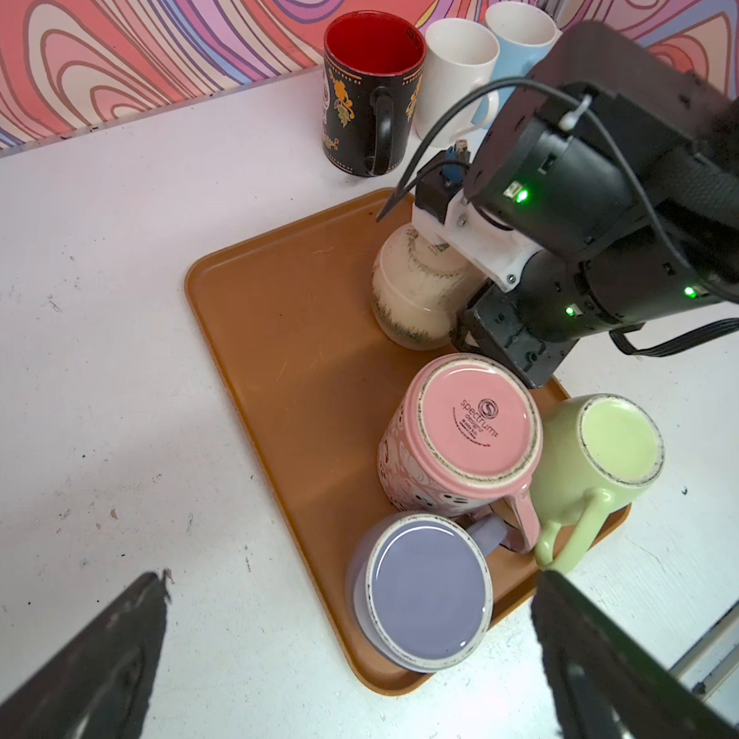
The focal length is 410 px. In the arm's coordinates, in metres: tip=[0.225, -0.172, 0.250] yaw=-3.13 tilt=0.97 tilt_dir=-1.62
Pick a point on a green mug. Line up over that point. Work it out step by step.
Green mug: pixel (601, 460)
Where the gripper would land: (315, 605)
Offset right in the picture ≈ 0.172 m
Offset up in the picture ≈ 0.071 m
Picture right, in the arm's axes = (cos(yaw), sin(yaw)) = (cos(-3.13), sin(-3.13)) = (-1.000, -0.012)
Picture up, in the arm's axes = (-sin(yaw), cos(yaw)) = (0.012, -1.000)
Move = offset right * picture right + offset up * picture up = 0.172 * (-1.000, -0.012) + 0.071 * (0.012, -1.000) = (-0.171, -0.073) m
Target = tip + move = (0.225, -0.172) + (-0.171, -0.073) = (0.054, -0.245) m
Distance to move = sqrt((-0.171)^2 + (-0.073)^2) = 0.186 m
Lined up before the move (within 0.02 m)? 0.186 >= 0.02, so no
